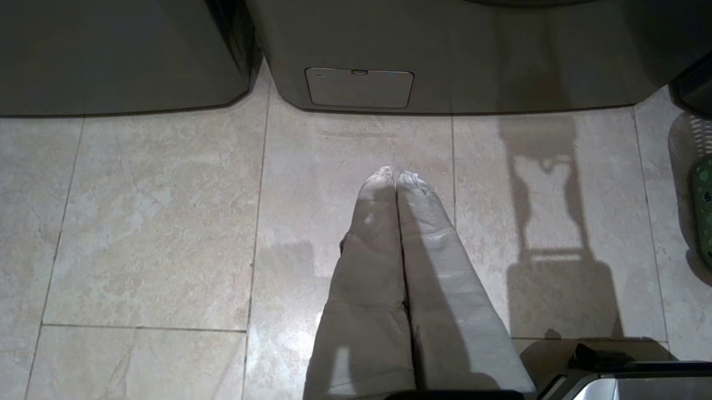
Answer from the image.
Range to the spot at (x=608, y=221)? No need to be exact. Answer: 70 centimetres.
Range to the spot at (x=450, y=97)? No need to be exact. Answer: 69 centimetres.
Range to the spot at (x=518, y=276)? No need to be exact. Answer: 68 centimetres.
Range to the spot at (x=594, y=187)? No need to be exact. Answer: 72 centimetres.
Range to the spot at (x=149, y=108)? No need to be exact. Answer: 73 centimetres.
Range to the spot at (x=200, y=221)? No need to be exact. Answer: 71 centimetres.
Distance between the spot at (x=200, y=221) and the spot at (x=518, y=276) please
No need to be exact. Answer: 54 centimetres.
